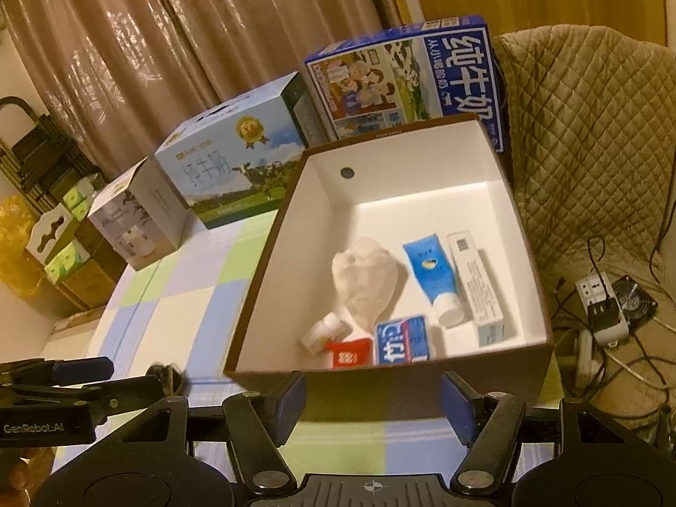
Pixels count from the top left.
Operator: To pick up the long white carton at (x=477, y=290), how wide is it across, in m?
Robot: About 0.029 m, judging by the image.
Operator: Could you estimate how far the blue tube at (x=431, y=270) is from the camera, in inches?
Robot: 15.7 in.
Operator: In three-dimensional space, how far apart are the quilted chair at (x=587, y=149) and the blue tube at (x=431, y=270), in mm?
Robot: Somewhere around 433 mm.
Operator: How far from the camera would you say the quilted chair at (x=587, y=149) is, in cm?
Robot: That's 52.4 cm.
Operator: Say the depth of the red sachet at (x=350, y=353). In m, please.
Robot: About 0.361 m from the camera.
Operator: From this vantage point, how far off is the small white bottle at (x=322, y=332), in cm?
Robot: The depth is 37.5 cm.
